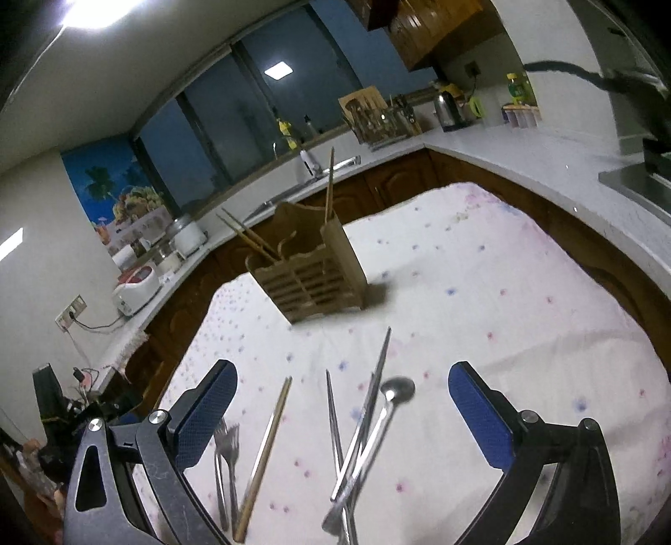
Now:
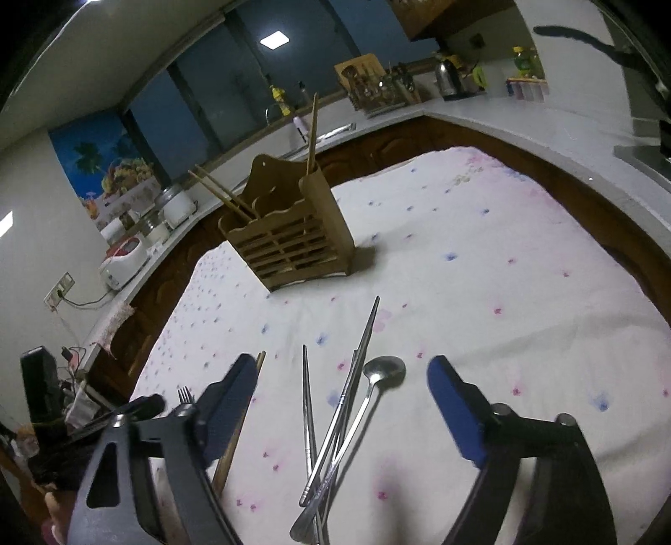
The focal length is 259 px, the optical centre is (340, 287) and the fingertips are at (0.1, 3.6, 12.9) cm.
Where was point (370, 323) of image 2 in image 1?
[384, 350]
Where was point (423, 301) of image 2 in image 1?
[429, 329]
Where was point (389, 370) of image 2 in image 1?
[401, 388]
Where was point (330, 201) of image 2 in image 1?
[346, 244]
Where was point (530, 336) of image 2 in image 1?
[520, 355]
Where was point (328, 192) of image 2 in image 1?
[343, 236]
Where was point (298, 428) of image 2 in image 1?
[326, 439]
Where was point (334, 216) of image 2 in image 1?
[350, 258]
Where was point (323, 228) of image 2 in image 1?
[341, 270]
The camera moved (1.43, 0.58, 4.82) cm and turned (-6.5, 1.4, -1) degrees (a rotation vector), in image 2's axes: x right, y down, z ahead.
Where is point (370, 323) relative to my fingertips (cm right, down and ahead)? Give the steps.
Match in image 1: (384, 350)
Lens distortion: small
Corrected for the turn = (384, 350) rotated by (6.5, -1.4, 1) degrees = (376, 320)
Disparity in x = 376 - 370 = 6 px, too small to triangulate
Estimated depth ~ 26.3 cm
Right of the camera = (x - centre x) * depth / focal length = (370 - 340) * 26.3 / 259 = 3.0 cm
Down from the camera = (y - centre y) * depth / focal length = (323 - 287) * 26.3 / 259 = 3.7 cm
Offset = (right, down, depth) - fingertips = (3.0, 3.7, 26.3) - (0.1, 3.6, 12.9) = (2.9, 0.1, 13.4) cm
Is that point where the fingertips would close? no
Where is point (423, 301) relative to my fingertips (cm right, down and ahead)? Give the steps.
Match in image 1: (429, 329)
Lens distortion: small
Corrected for the turn = (429, 329) rotated by (6.5, -1.4, 1) degrees = (420, 301)
Disparity in x = 420 - 423 = -3 px, too small to triangulate
Estimated depth ~ 25.2 cm
Right of the camera ~ 8.4 cm
Down from the camera ~ 1.4 cm
Offset = (right, down, depth) - fingertips = (8.4, 1.4, 25.2) - (0.1, 3.6, 12.9) = (8.3, -2.2, 12.3) cm
Is that point where the fingertips would close? no
